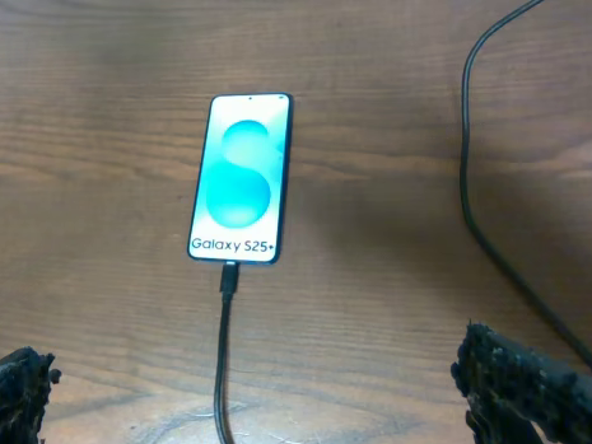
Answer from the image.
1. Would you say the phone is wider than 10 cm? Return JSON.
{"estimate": false}
